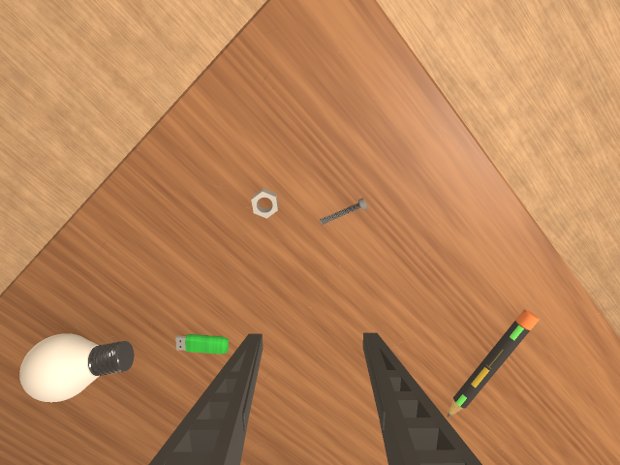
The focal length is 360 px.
Q1. Please tell me the depth of the marker @ <493, 360> as seen from the camera. A rough figure will do.
A1. Somewhere near 341 mm.

Q2. How far away does the bulb @ <70, 365> sit from the point where this was shot? A rough figure will do.
A2. The depth is 291 mm.

Q3. Please tell me the depth of the bolt @ <345, 211> as seen from the camera. A rough figure will do.
A3. About 289 mm.

Q4. Find the depth of point <604, 312>. A rough figure will do.
A4. I'd estimate 1449 mm.

